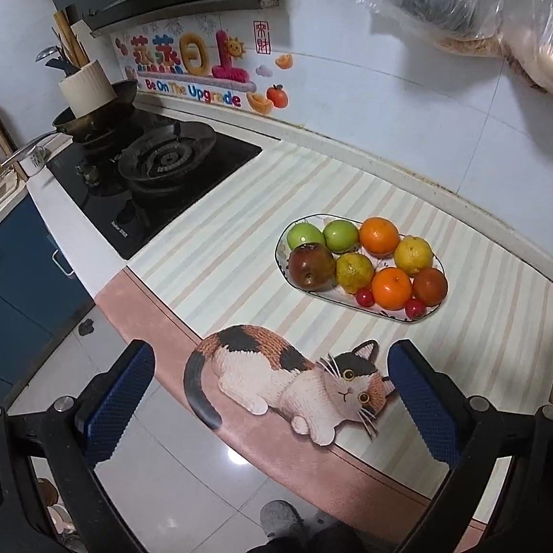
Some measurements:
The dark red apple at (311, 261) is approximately 63 mm in width.
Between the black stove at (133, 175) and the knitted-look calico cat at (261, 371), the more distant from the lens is the black stove.
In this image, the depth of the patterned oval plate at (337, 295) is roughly 414 mm.
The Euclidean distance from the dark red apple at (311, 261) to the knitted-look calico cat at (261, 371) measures 162 mm.
